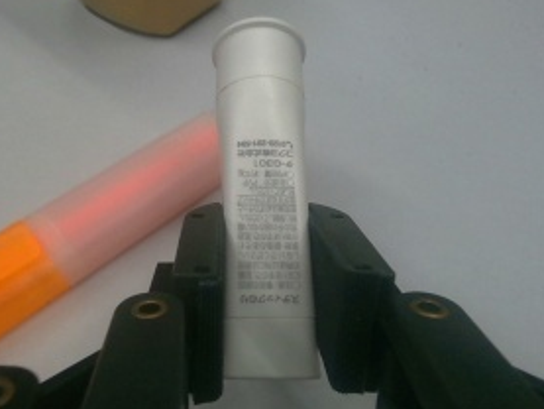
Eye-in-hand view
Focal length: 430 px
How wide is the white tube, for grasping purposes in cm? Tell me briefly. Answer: Just about 1.6 cm.
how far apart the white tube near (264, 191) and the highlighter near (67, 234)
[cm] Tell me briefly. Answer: About 7.1 cm, straight-line.
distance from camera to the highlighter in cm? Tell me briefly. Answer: Estimated at 12.7 cm.
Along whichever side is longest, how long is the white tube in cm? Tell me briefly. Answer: It measures roughly 7.5 cm.
